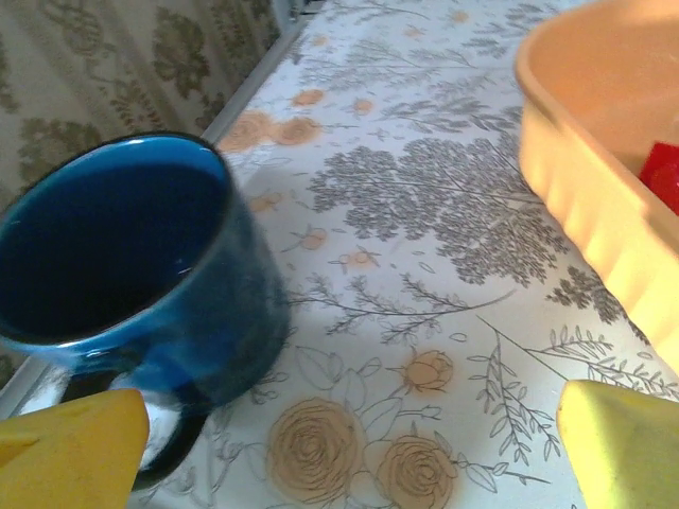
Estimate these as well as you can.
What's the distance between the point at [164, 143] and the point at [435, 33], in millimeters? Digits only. 260
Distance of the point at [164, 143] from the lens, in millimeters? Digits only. 158
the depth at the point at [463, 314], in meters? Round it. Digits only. 0.19
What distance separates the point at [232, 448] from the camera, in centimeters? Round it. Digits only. 17
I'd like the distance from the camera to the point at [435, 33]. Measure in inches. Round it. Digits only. 13
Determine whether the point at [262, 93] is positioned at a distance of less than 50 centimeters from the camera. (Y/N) Y
